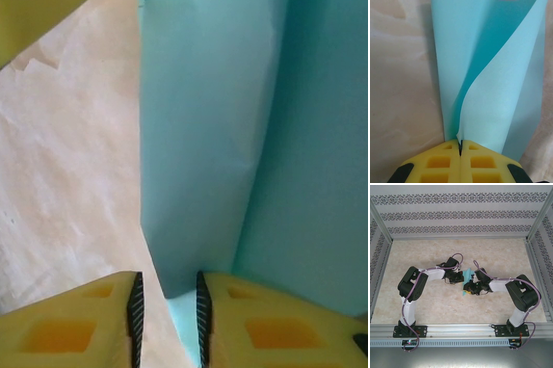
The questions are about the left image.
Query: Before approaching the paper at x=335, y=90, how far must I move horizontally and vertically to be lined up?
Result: Right: 2.5 centimetres, then up: 5.2 centimetres
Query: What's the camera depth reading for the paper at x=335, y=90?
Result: 6.2 centimetres
